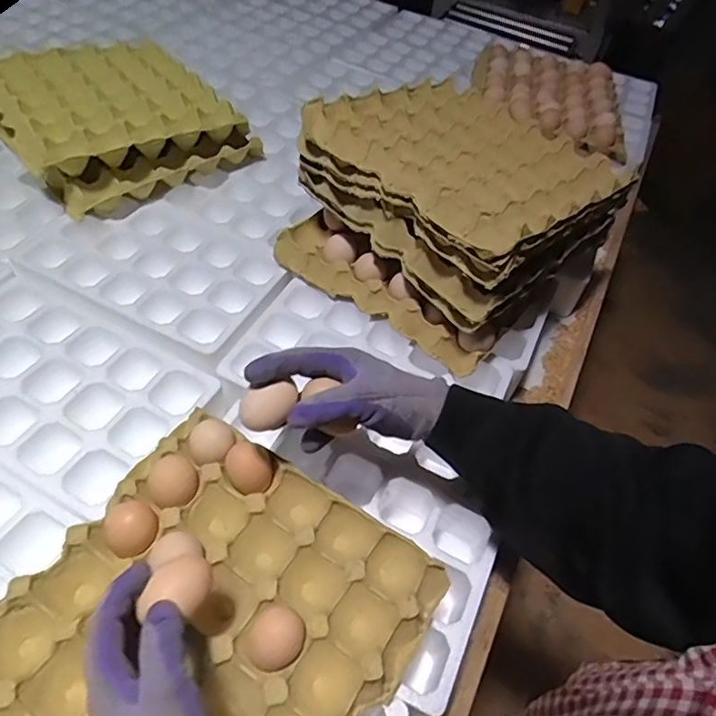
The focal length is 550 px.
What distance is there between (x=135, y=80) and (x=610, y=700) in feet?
3.112

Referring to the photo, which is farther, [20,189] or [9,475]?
[20,189]

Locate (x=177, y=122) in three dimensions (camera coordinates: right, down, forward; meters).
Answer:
(-0.254, -0.331, 0.780)

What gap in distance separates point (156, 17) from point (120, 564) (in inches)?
48.96

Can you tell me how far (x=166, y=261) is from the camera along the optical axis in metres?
0.717

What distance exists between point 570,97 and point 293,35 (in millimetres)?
643

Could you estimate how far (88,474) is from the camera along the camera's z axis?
1.709 feet

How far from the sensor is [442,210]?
0.544 m

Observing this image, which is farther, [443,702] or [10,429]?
[10,429]

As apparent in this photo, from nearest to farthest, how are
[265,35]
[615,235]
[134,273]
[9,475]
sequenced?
[9,475]
[134,273]
[615,235]
[265,35]

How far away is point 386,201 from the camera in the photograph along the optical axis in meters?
0.595

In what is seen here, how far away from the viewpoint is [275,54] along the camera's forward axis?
1173 millimetres

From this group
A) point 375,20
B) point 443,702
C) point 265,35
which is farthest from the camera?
point 375,20

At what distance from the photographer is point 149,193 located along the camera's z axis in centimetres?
79.2

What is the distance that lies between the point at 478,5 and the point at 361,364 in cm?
217.2

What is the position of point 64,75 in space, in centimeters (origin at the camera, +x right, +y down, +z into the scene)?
(-43.5, -41.9, 82.5)

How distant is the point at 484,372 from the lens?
652mm

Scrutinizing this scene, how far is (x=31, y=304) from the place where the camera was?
647 mm

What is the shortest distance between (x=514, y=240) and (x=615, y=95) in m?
0.900

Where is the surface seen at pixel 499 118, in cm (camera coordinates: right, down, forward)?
(19.5, -32.9, 75.5)

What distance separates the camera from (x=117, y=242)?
727mm

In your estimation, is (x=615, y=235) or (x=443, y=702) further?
(x=615, y=235)

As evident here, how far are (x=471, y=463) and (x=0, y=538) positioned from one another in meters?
0.402
